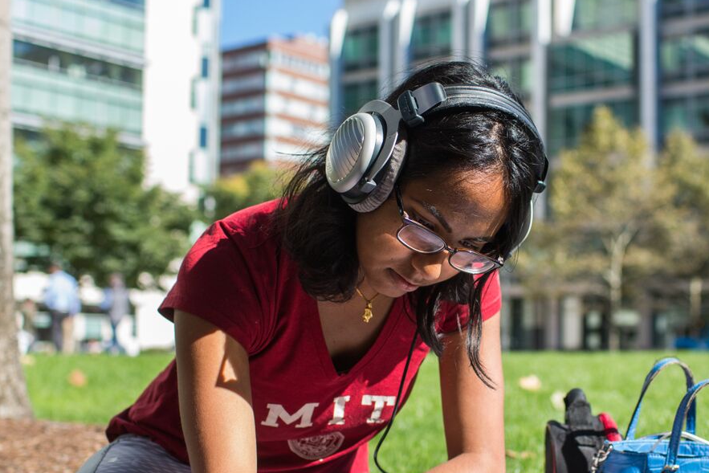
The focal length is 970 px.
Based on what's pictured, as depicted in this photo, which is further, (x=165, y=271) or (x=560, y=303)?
(x=560, y=303)

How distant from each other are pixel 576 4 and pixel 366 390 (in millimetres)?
49457

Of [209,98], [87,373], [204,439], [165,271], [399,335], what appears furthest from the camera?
[209,98]

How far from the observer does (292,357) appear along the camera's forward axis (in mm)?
2373

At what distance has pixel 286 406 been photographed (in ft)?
8.01

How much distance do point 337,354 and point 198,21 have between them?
42913mm

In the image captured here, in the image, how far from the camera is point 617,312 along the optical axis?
4335cm

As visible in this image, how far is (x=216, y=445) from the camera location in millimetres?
2032

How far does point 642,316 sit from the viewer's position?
44.6 m

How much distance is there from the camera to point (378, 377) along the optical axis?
2531 mm

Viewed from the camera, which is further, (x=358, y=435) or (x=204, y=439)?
(x=358, y=435)

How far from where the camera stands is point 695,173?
35.8 meters

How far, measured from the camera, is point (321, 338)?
7.79ft

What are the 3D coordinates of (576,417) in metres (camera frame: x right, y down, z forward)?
(0.70, 0.57, 3.00)

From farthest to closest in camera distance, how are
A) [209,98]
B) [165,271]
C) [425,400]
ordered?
[209,98], [165,271], [425,400]

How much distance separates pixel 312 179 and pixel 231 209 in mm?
45690

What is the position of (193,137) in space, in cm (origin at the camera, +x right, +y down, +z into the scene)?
(-675, -417, 4264)

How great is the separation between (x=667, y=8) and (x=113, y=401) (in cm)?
4209

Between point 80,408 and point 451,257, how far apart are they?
6618mm

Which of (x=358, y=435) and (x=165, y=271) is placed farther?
(x=165, y=271)

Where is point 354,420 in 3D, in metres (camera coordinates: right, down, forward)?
(0.00, 0.49, 2.57)

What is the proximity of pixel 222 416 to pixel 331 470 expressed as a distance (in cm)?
82

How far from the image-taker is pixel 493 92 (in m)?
2.14
